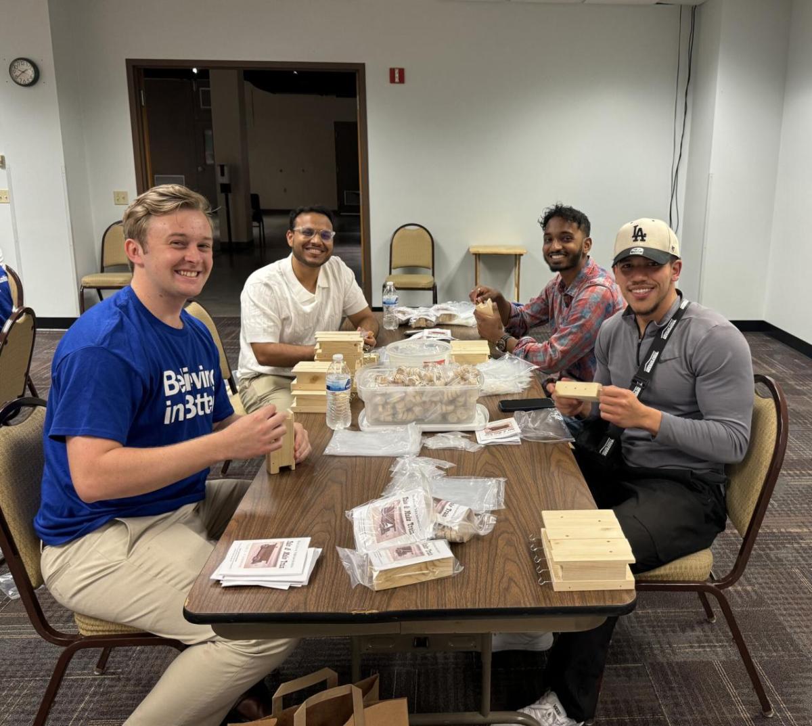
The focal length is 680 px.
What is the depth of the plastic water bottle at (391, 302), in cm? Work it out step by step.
Opposite edges: (389, 281), (390, 330)
Actual size ≈ 23.3 cm
Apparent size = sqrt((390 - 389)^2 + (330 - 281)^2) = 49 px
Depth = focal length * actual size / apparent size = 680 * 23.3 / 49 = 323.3 cm
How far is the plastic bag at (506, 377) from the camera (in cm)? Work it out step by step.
Opposite edges: (476, 367), (536, 367)
Actual size ≈ 20.7 cm
Apparent size = 536 - 476 = 60 px
Depth = focal length * actual size / apparent size = 680 * 20.7 / 60 = 234.6 cm
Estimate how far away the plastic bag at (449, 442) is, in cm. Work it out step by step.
Opposite edges: (422, 443), (483, 446)
Actual size ≈ 16.0 cm
Apparent size = sqrt((483 - 422)^2 + (446 - 443)^2) = 61 px
Depth = focal length * actual size / apparent size = 680 * 16.0 / 61 = 178.4 cm
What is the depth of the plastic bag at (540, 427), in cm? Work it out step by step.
Opposite edges: (514, 413), (573, 440)
Actual size ≈ 18.1 cm
Apparent size = sqrt((573 - 514)^2 + (440 - 413)^2) = 65 px
Depth = focal length * actual size / apparent size = 680 * 18.1 / 65 = 189.4 cm
